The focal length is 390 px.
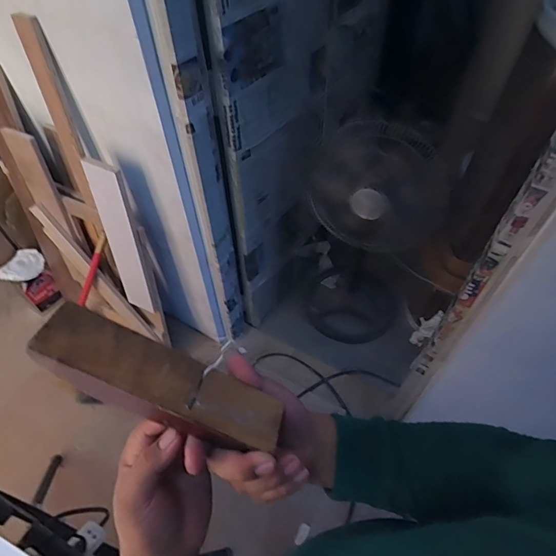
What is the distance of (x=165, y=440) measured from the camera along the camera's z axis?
30.6 cm

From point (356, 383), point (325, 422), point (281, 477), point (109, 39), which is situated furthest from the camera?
point (356, 383)

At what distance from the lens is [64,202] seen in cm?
119.5

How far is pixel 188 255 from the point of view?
4.161ft

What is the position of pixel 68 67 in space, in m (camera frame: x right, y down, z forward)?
(-0.478, -0.481, 0.892)

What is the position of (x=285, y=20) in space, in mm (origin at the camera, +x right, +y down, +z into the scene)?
(18, -614, 929)

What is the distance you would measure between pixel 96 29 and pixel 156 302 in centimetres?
79.9

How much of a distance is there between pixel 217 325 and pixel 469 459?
4.022ft

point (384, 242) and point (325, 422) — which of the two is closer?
point (325, 422)

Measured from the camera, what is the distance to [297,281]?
1673 millimetres

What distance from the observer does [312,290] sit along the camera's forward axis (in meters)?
1.701

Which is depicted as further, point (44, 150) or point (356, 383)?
point (356, 383)

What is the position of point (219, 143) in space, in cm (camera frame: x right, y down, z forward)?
(-15.1, -34.8, 101.1)

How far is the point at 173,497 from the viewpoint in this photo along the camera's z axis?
317mm

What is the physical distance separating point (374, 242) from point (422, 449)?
89.6cm

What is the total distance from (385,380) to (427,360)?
49.9 centimetres

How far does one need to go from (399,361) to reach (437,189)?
2.463 feet

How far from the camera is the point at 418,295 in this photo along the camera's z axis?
1.559 metres

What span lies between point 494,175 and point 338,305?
2.727 ft

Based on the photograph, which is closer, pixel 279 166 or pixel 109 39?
pixel 109 39

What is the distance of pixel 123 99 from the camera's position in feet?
2.879

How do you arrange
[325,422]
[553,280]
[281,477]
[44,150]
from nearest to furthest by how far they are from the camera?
[281,477] < [325,422] < [553,280] < [44,150]

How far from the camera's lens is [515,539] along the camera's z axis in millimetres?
233
